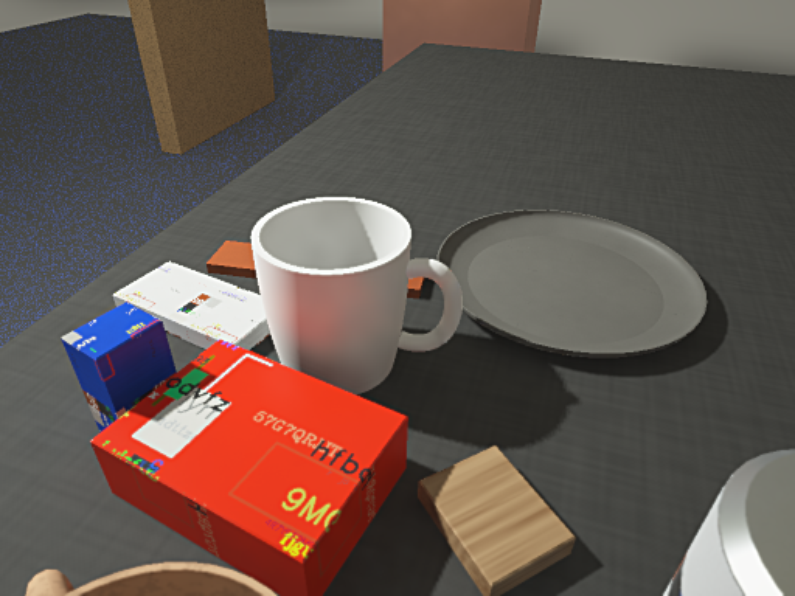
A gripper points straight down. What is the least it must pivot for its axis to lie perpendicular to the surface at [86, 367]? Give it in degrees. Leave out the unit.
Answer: 90
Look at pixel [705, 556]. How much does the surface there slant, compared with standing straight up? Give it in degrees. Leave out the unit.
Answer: 0
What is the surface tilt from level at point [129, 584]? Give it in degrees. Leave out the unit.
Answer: 89
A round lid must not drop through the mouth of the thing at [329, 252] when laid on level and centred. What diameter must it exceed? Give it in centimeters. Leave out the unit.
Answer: 7
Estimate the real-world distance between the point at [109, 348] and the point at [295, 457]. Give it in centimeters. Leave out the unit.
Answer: 10
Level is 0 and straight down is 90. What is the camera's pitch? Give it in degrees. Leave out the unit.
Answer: 35
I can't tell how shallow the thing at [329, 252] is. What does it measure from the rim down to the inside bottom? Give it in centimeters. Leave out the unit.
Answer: 8
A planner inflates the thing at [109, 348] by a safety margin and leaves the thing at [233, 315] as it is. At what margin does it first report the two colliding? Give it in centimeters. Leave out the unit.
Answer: 4
